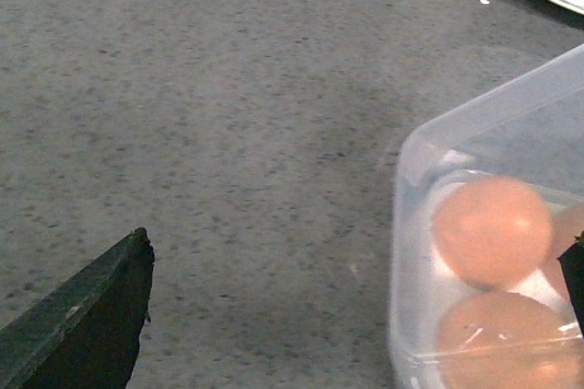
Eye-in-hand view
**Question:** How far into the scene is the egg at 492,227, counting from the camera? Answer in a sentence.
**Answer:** In this image, the depth of the egg at 492,227 is roughly 0.178 meters.

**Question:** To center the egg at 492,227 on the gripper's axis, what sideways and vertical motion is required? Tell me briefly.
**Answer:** It's 0.055 meters to the right and 0.045 meters down.

